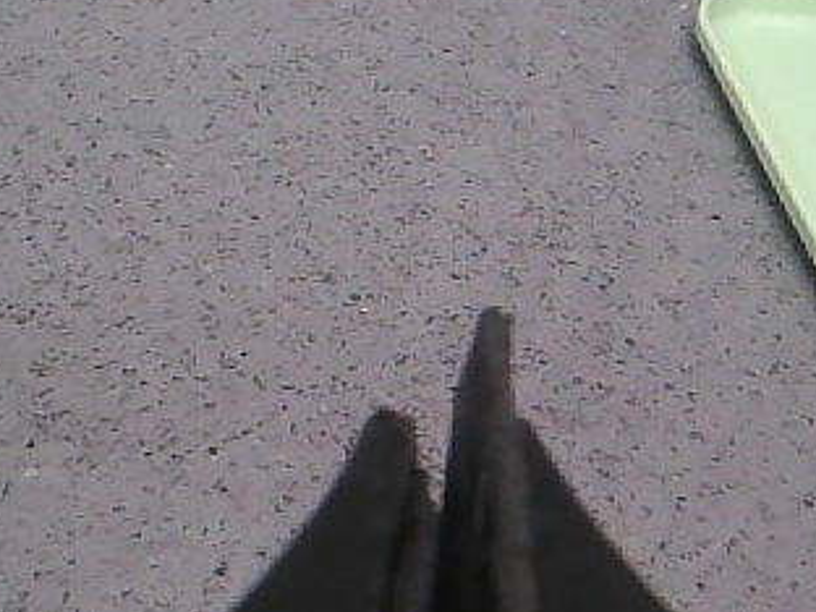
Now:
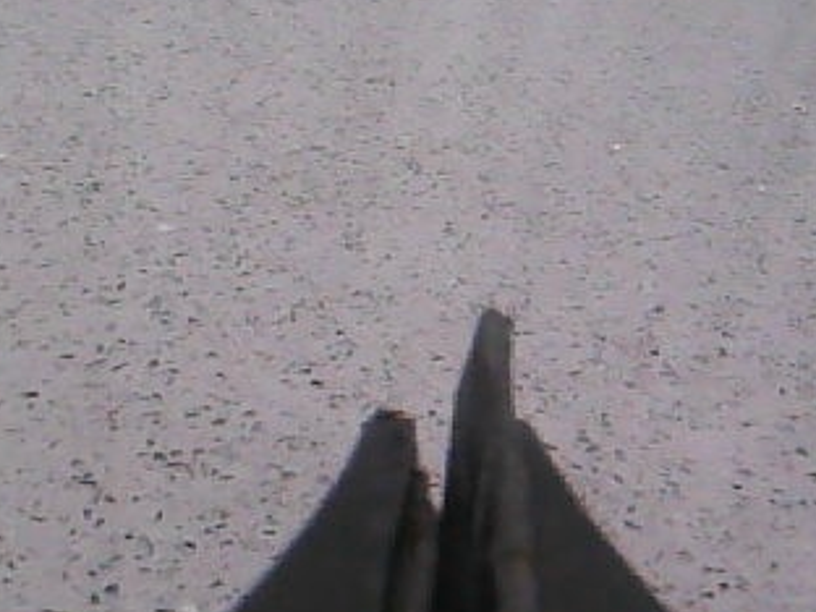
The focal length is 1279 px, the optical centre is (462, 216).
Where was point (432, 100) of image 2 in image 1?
out of view
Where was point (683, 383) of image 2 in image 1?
out of view
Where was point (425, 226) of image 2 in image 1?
out of view
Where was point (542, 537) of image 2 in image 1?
on the gripper
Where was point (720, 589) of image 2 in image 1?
out of view
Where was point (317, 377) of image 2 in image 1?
out of view
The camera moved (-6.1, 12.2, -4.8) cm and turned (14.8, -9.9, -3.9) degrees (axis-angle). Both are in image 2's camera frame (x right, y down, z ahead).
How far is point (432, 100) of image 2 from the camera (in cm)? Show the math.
Same point in image 1: out of view, so can't triangulate
Estimated depth: about 40.4 cm
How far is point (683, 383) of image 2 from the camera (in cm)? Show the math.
Same point in image 1: out of view, so can't triangulate
Estimated depth: about 27.9 cm
